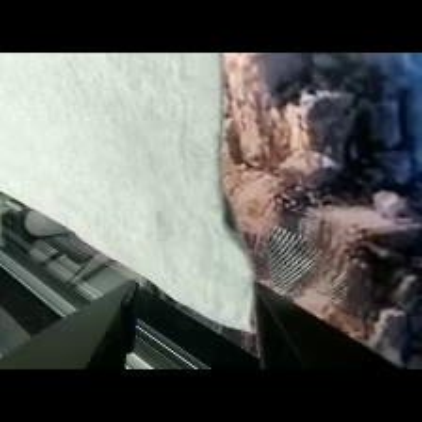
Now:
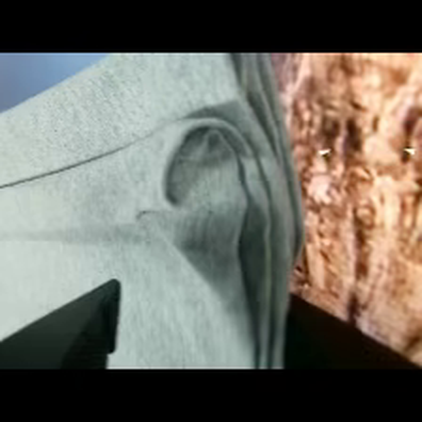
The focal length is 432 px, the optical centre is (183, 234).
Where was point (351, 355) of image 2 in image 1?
on the gripper
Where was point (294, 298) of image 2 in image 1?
on the gripper
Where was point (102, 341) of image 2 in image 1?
on the gripper
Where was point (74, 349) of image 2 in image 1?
on the gripper
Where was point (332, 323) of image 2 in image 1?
on the gripper
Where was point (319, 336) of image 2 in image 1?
on the gripper
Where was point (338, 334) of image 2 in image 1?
on the gripper
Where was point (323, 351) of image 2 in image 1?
on the gripper
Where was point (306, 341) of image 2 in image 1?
on the gripper
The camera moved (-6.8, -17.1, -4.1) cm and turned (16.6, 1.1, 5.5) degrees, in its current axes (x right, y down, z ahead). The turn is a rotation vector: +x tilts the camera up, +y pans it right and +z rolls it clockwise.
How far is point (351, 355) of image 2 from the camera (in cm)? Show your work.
Match in image 1: it moves with the camera, so can't triangulate
Depth by eye ≈ 12.8 cm
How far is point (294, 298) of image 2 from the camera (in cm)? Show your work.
Match in image 1: it moves with the camera, so can't triangulate
Depth by eye ≈ 16.6 cm
